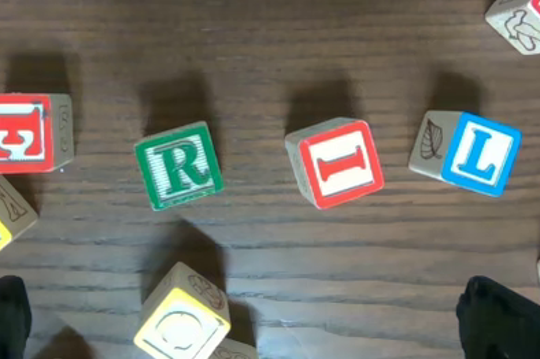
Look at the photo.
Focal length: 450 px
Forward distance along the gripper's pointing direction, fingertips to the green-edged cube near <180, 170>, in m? 0.085m
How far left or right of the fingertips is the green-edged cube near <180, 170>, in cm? 2.3cm to the left
